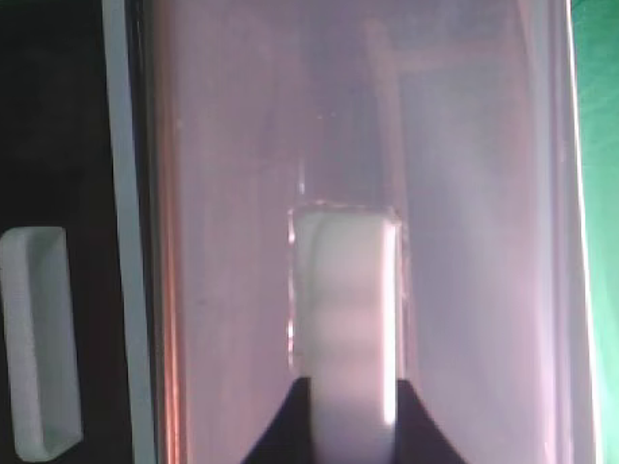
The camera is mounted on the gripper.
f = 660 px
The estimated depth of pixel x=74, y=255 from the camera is 13 inches.
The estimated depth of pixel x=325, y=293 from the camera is 4 inches.
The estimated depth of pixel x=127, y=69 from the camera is 13 inches.
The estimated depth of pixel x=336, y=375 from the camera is 4 inches.
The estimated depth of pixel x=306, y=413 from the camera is 4 inches.
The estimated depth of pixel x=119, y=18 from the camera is 13 inches.
